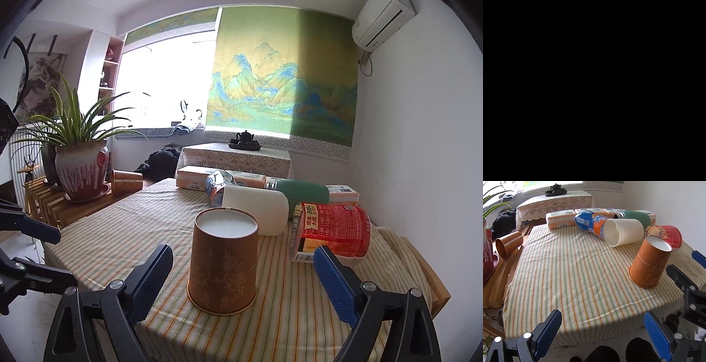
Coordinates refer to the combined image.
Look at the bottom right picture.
Going straight from the white cup @ (624, 232) to the blue-orange snack bag @ (590, 223) covers 10.2 cm.
Ranking the green bottle @ (635, 216) and point (560, 192) by depth, the farther comes out as point (560, 192).
A string stretched from the green bottle @ (635, 216) to the red packet @ (666, 235) would measure 13.6 cm.
The distance from the camera to the red packet @ (666, 235) exceeds that to the brown paper cup @ (650, 263) by 6.6 cm.
The striped tablecloth @ (572, 270) and the brown paper cup @ (650, 263) sit about 14.7 cm from each other.
Comparing the striped tablecloth @ (572, 270) with the blue-orange snack bag @ (590, 223), the object at greater depth is the blue-orange snack bag.
The distance separating point (541, 330) and point (554, 311) is roughly 2.7 cm.
Comparing the white cup @ (624, 232) and point (522, 283), the smaller distance from the camera belongs to point (522, 283).
